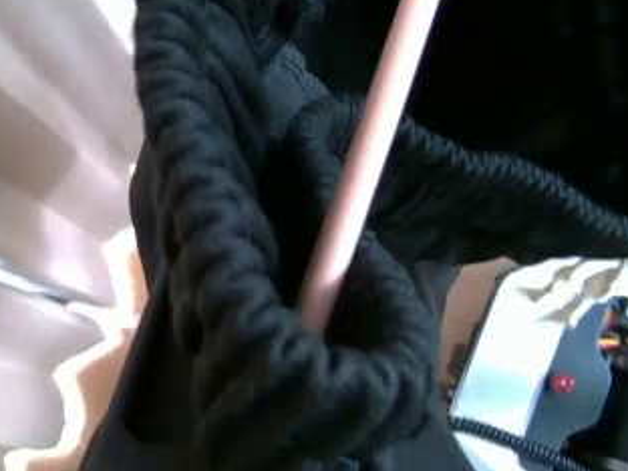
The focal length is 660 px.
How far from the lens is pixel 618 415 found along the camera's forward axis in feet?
3.415

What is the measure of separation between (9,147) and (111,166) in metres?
0.287

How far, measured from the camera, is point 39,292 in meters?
1.022

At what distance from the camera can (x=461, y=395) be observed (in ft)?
3.299

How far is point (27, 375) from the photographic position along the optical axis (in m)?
1.149

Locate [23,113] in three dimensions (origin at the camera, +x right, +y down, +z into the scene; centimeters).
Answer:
(-38.7, -16.5, 83.0)

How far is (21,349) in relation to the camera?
1.083m

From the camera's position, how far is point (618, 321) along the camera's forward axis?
1.073 m

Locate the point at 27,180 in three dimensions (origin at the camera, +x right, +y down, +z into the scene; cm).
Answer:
(-44.8, -8.9, 97.0)

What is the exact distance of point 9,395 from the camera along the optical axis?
3.506 ft

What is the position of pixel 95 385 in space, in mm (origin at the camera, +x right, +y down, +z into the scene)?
(-450, 310, 1286)

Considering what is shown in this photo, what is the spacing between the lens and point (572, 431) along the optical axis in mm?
999

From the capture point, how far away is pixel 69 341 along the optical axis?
1.194m
